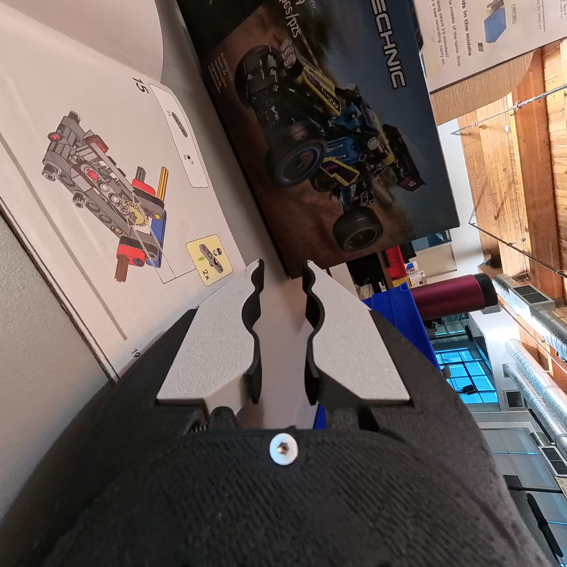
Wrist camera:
Query: Looking at this photo, what's the depth of the point at <53, 505> in inches?
Result: 2.4 inches
Query: Looking at this photo, what's the depth of the point at <406, 296> in inches?
Result: 12.1 inches
Query: Looking at this photo, what's the depth of the point at <186, 268> in inches?
Result: 4.8 inches
Query: Looking at this photo, what's the depth of the point at <93, 369> in inches?
Result: 3.1 inches
Query: Looking at this photo, what's the depth of the point at <27, 259> in inches?
Result: 2.8 inches
Query: Looking at this photo, what's the depth of the point at <374, 111> in inches?
Result: 6.4 inches
